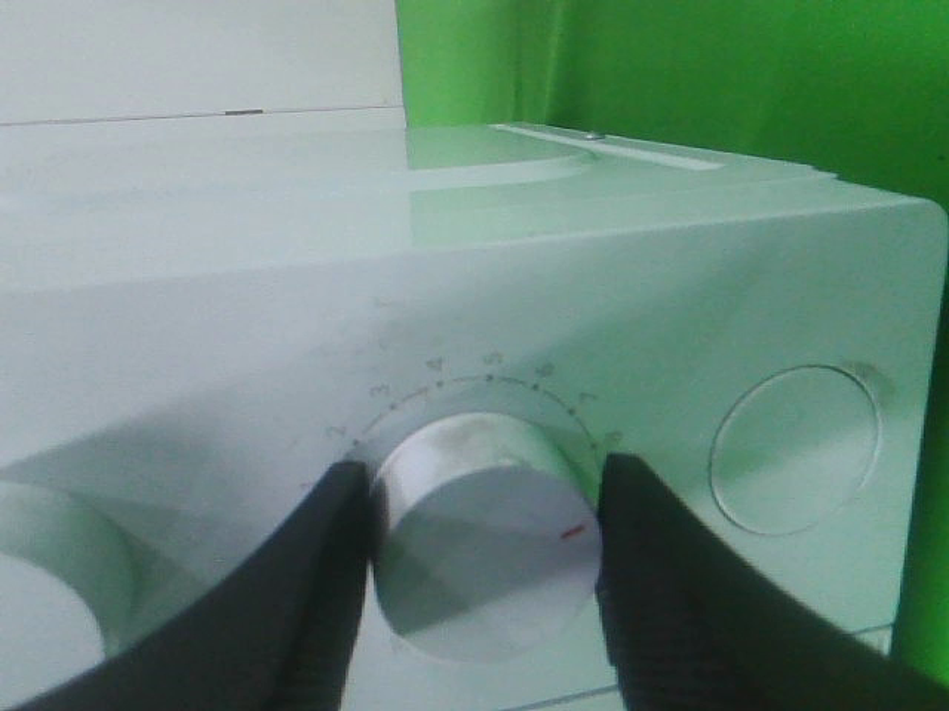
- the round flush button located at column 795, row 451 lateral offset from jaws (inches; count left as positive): -2.3
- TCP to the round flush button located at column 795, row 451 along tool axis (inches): 0.6
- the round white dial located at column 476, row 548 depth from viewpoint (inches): 4.3
